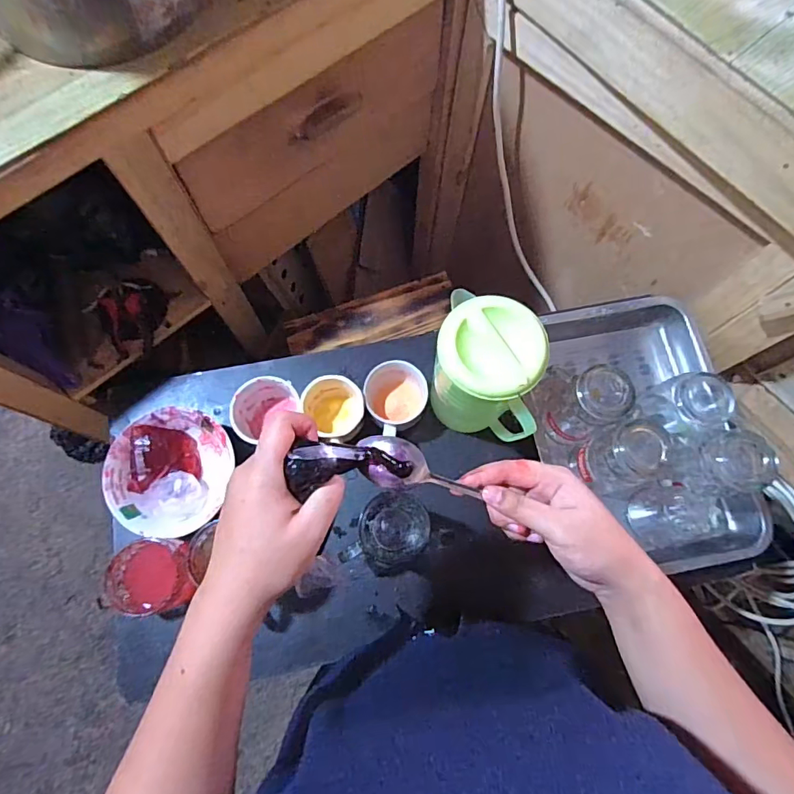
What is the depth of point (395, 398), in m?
0.590
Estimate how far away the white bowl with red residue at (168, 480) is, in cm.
60.3
